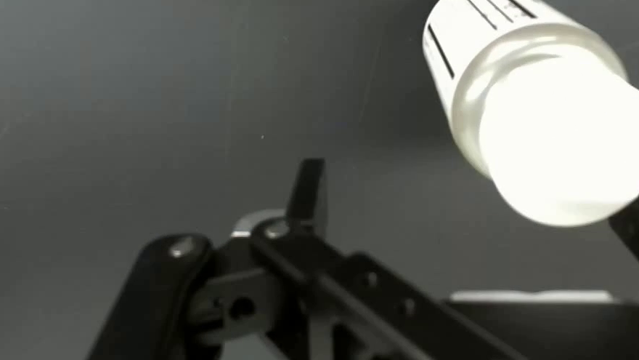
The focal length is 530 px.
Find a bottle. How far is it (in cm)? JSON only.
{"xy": [552, 121], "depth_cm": 12.4}
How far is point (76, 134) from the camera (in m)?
0.237
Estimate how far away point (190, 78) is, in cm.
22.9
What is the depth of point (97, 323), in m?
0.281
